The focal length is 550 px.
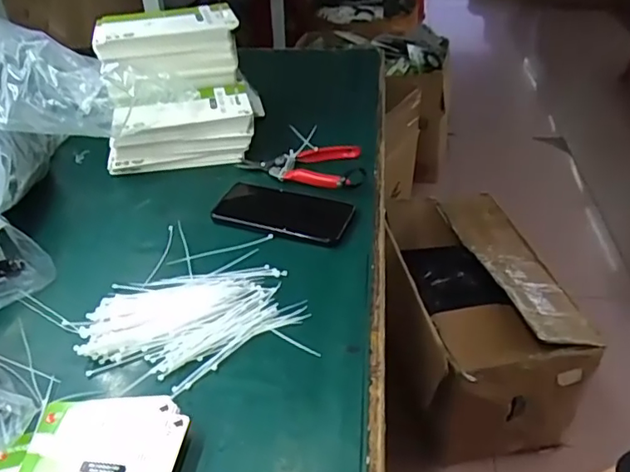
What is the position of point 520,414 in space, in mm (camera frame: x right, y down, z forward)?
(402, 349, 1078)

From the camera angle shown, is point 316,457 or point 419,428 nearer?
point 316,457

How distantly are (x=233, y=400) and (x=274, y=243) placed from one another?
0.199 metres

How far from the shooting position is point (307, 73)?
3.619ft

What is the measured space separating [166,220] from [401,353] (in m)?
0.586

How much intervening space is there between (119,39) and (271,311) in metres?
0.428

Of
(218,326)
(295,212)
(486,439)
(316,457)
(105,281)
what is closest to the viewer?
(316,457)

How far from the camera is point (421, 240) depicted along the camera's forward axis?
1.448 m

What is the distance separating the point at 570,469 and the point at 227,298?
1.044 metres

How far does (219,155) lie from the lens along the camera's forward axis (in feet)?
2.386

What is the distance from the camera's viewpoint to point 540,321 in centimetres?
109.0

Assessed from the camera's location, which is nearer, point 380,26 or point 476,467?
point 476,467

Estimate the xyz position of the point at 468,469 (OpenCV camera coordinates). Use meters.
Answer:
(0.331, 0.503, 1.191)

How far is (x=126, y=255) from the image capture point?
59.9 centimetres

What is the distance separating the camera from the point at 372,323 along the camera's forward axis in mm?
511

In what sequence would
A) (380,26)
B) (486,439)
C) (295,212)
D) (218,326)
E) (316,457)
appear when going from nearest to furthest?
(316,457) → (218,326) → (295,212) → (486,439) → (380,26)

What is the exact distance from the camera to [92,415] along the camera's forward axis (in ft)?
1.401

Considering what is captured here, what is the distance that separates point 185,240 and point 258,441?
259 millimetres

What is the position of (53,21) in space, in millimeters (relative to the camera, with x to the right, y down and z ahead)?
(-695, -571, 1466)

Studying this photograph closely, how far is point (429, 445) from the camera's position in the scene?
45.26 inches

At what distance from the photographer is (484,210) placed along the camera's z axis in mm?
1399

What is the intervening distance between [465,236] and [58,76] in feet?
3.262

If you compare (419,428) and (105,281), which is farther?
(419,428)
